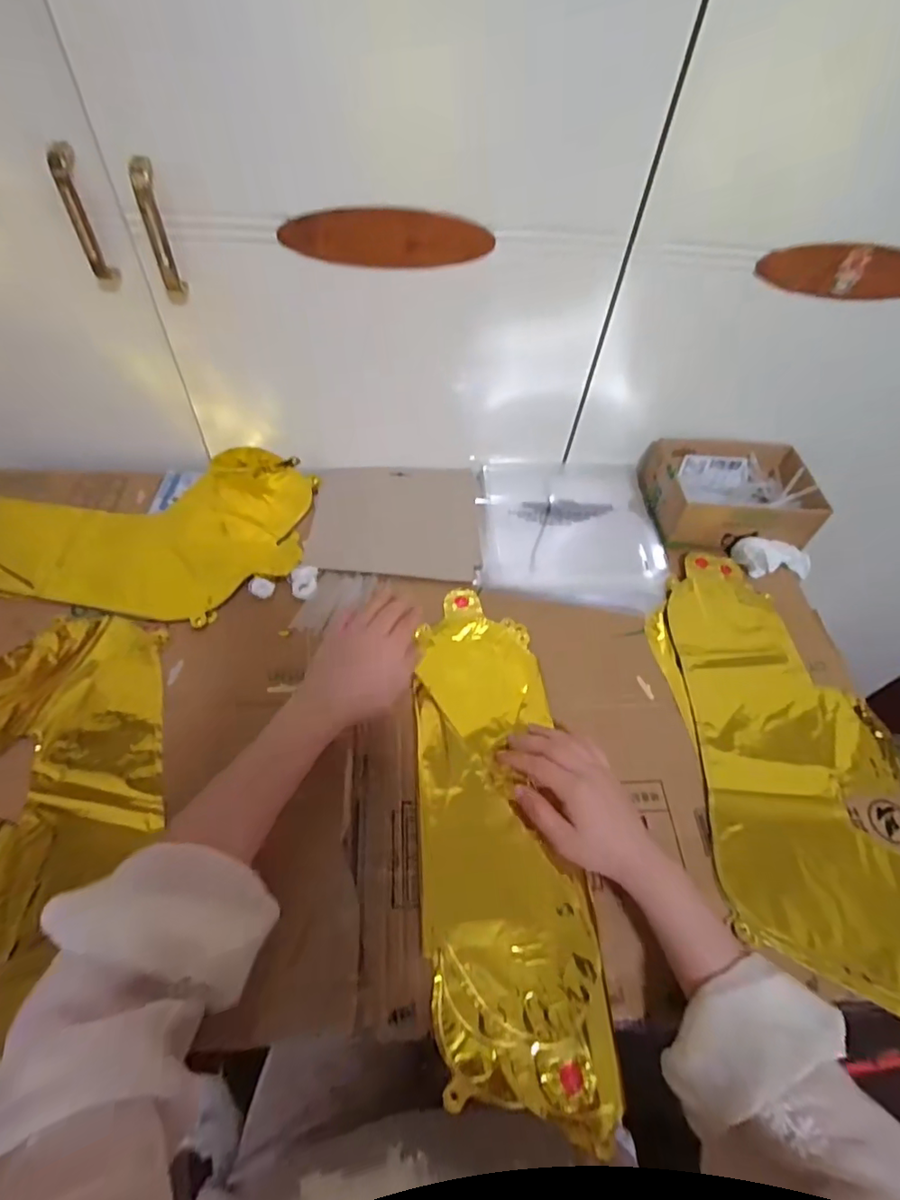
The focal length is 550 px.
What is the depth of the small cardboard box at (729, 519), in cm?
68.6
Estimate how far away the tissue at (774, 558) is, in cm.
66.3
